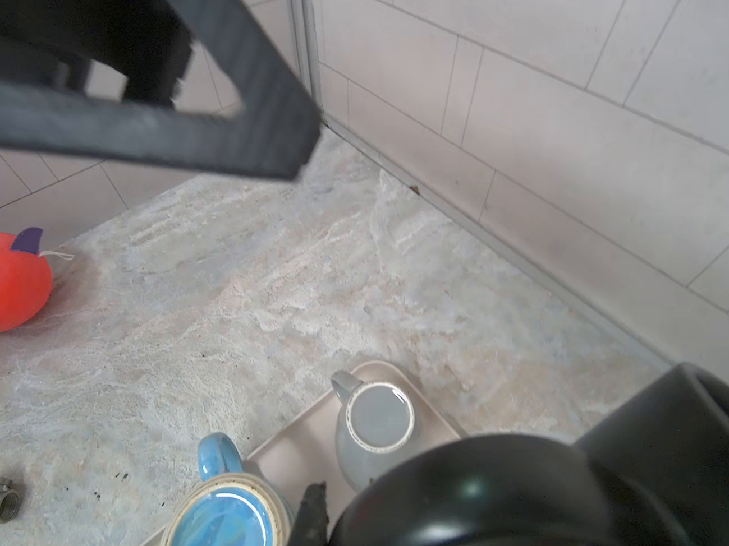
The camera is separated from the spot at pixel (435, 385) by 0.408 meters.
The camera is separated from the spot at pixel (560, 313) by 0.462 meters.
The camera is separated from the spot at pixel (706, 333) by 0.402 meters.
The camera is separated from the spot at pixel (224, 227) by 0.547 meters.
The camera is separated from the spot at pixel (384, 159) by 0.661 meters.
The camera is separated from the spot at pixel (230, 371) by 0.416 meters.
